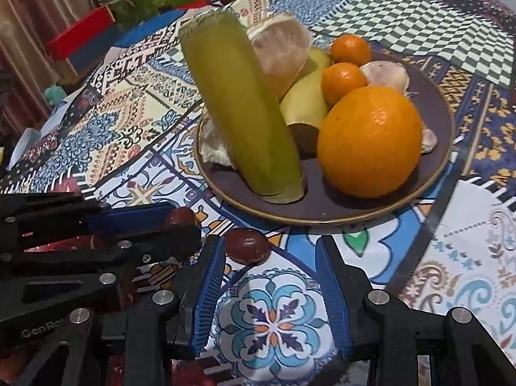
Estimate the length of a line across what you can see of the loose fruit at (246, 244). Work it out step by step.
Physical size ≈ 2.0 cm
Endpoints: (246, 265), (247, 228)
Size in the image = √((247 − 246)² + (265 − 228)²) = 37 px
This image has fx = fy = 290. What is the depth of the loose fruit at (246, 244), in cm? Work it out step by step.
Distance = focal length × physical size / size in the image = 290 × 2.0 / 37 = 15.7 cm
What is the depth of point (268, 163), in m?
0.15
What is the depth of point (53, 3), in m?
1.10
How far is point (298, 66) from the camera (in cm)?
19.0
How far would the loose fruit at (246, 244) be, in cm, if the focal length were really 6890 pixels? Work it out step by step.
Distance = focal length × physical size / size in the image = 6890 × 2.0 / 37 = 372.4 cm
